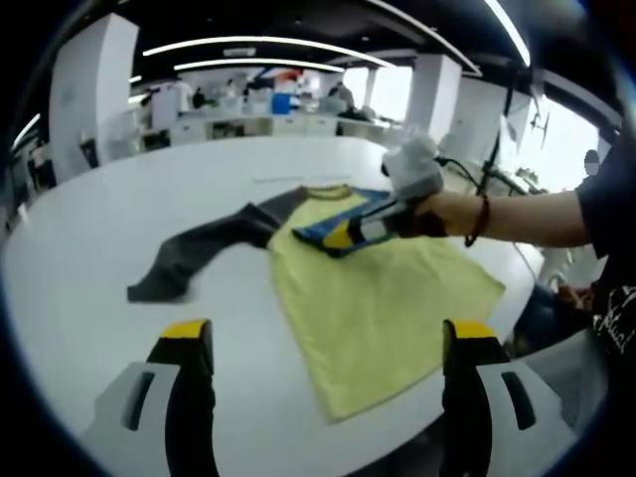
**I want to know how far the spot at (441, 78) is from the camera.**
Approximately 2.955m.

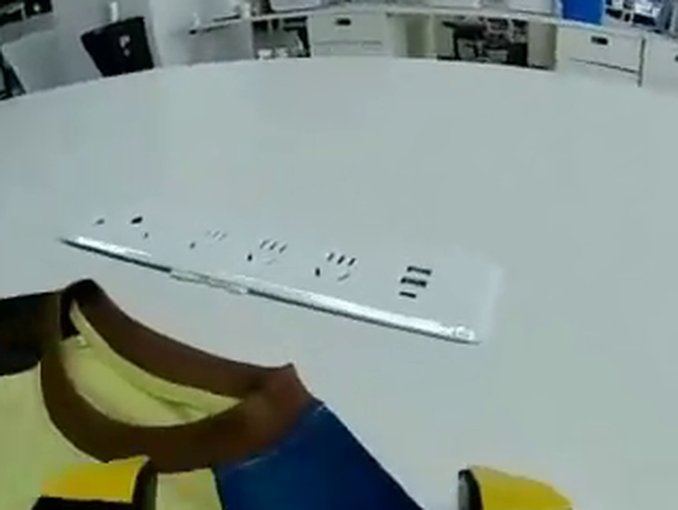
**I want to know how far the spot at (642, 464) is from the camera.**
Approximately 0.130m.

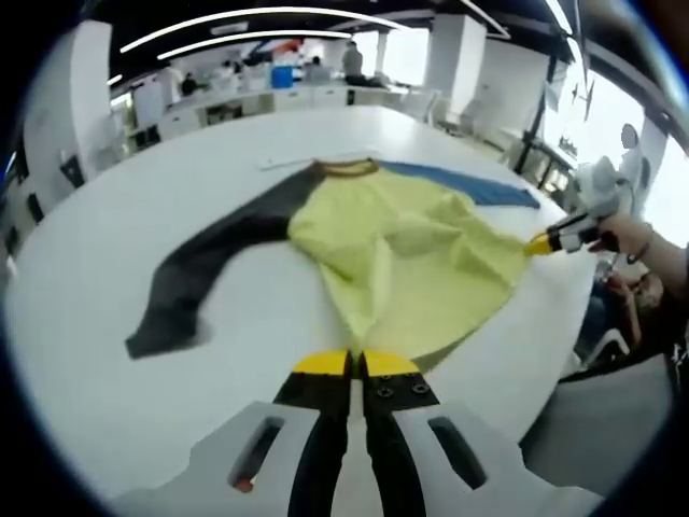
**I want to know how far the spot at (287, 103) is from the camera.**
Approximately 1.823m.

